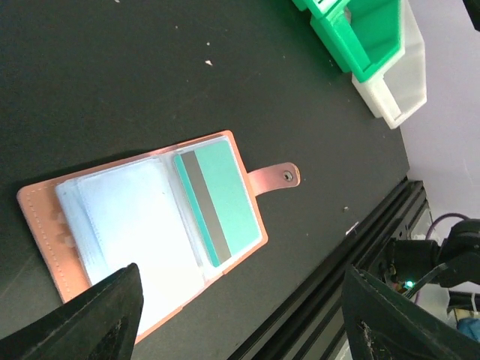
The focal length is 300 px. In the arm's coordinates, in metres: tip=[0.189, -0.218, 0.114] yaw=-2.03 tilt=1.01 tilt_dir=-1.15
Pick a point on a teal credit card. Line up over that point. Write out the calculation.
Teal credit card: at (208, 172)
Going straight down, the gripper lands at: (110, 272)
Error right in the picture ≈ 0.061 m
Error up in the picture ≈ 0.071 m
Picture right, in the arm's axes = (cos(yaw), sin(yaw)) = (cos(-2.03), sin(-2.03)) = (-0.443, -0.896)
Picture up, in the arm's axes = (-sin(yaw), cos(yaw)) = (0.896, -0.443)
Move = error right × picture right + error up × picture up = 0.061 × (-0.443, -0.896) + 0.071 × (0.896, -0.443) = (0.037, -0.086) m
Target = tip + move = (0.189, -0.218) + (0.037, -0.086) = (0.226, -0.304) m
Length of the move = √(0.037² + (-0.086)²) = 0.094 m
Already lined up (within 0.02 m)? 0.094 ≥ 0.02, so no
